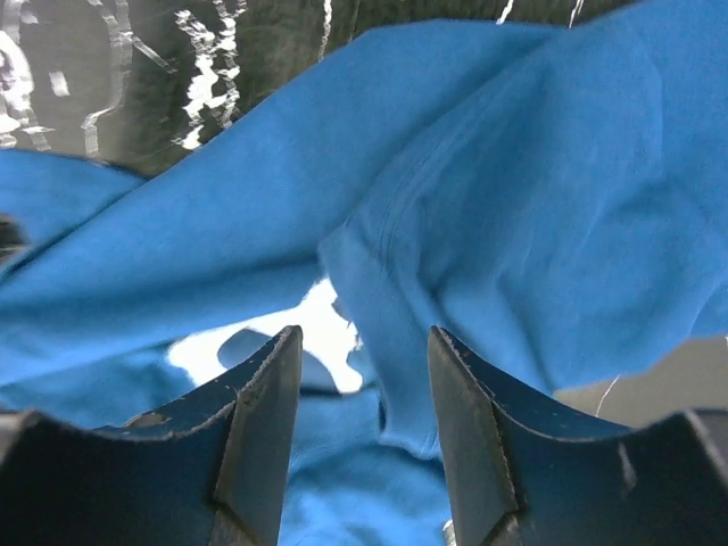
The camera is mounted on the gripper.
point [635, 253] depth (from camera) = 175 millimeters
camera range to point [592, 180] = 161 millimeters
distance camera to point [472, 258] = 175 millimeters
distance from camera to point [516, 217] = 167 millimeters
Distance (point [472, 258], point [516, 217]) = 23 millimeters
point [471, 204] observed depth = 172 millimeters
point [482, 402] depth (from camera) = 85 millimeters
